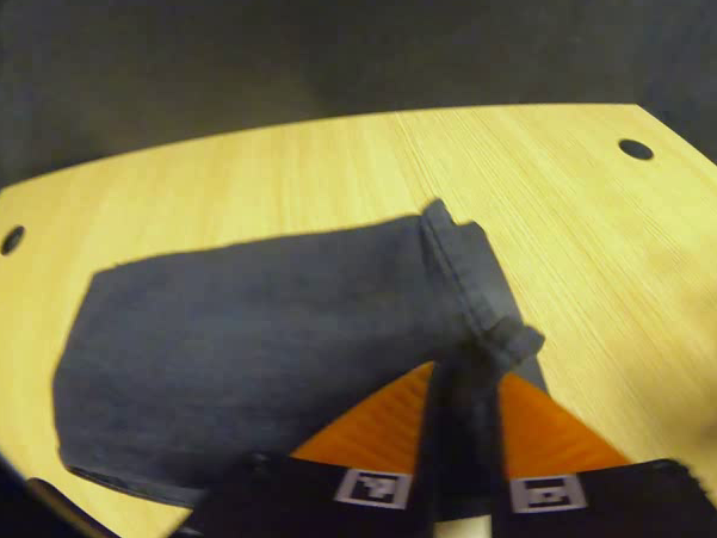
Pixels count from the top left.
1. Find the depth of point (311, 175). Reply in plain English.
29.9 centimeters.
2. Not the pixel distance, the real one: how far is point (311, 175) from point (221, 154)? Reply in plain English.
11.3 centimeters or so.
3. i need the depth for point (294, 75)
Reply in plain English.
It's roughly 29.8 centimeters from the lens.
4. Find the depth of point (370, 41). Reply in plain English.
Depth: 26.7 centimeters.
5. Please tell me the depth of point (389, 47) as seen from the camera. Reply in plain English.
About 27.4 centimeters from the camera.
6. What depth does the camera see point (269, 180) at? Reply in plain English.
The camera is 30.2 centimeters from point (269, 180).
